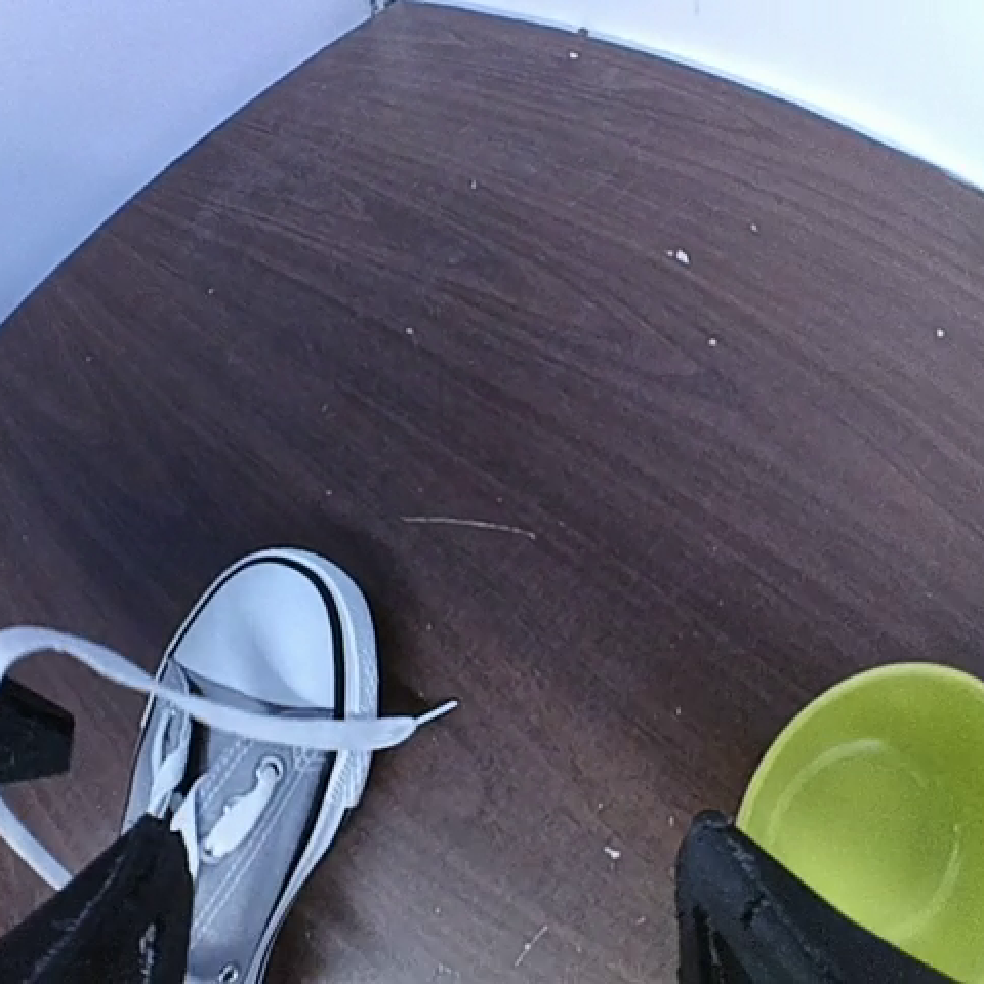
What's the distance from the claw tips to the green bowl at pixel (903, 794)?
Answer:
19.7 centimetres
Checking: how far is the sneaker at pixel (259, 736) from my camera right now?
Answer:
20.5 centimetres
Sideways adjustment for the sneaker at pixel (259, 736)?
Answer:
Left by 5.2 centimetres
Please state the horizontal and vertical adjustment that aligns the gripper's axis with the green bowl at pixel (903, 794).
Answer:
Right by 16.6 centimetres, down by 8.4 centimetres
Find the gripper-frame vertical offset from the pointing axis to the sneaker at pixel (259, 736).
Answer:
Down by 6.7 centimetres
